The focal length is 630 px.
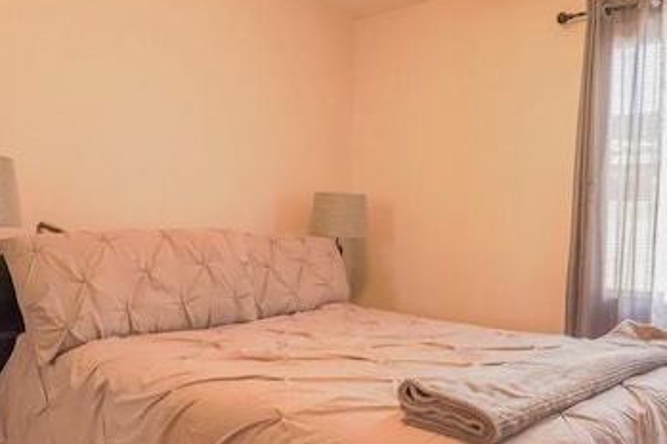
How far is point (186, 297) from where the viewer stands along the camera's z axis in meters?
2.57

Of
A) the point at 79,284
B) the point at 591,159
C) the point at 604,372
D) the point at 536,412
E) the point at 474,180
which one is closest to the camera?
the point at 536,412

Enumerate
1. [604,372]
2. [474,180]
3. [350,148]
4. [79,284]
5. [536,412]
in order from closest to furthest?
[536,412]
[604,372]
[79,284]
[474,180]
[350,148]

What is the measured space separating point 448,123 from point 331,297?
1256 mm

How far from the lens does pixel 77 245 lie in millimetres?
2420

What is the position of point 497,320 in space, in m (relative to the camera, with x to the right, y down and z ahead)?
(0.91, 0.55, 3.39)

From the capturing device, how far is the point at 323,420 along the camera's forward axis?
4.48 feet

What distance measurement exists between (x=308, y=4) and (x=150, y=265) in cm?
212

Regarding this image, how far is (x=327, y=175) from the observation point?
411 centimetres

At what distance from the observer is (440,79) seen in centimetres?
378

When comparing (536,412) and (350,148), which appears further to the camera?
(350,148)

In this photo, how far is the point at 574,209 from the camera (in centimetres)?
302

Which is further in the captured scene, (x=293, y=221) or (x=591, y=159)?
(x=293, y=221)

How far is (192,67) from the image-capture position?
3.36m

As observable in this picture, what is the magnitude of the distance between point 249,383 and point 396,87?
2732 millimetres

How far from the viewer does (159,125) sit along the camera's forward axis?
3.21m

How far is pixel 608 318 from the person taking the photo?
9.43 feet

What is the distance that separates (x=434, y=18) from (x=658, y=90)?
4.78 ft

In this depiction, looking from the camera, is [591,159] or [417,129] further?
[417,129]

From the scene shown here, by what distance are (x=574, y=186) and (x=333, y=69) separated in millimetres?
1789

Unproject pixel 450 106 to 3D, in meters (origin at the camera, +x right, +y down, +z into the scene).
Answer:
(0.68, -0.66, 3.72)

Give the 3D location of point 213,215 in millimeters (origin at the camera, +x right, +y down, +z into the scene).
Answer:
(-634, -24, 3433)

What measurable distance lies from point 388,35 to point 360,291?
1630 mm
